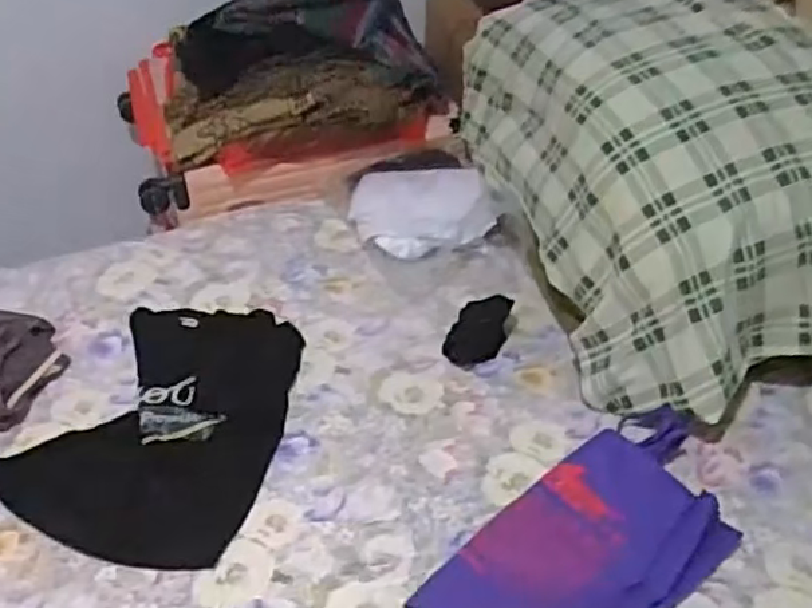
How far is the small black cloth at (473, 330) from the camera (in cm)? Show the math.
Opposite edges: (500, 294), (459, 366)
True span ≈ 13.5 cm
Span in pixels = √((500 - 459)² + (366 - 294)²) = 83 px
Focal length ≈ 860 px
Depth = focal length · true span / span in pixels = 860 · 13.5 / 83 = 139.9 cm
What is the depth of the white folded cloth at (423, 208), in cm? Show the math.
Opposite edges: (347, 219), (499, 211)
True span ≈ 28.5 cm
Span in pixels = √((499 - 347)² + (219 - 211)²) = 152 px
Depth = focal length · true span / span in pixels = 860 · 28.5 / 152 = 161.2 cm
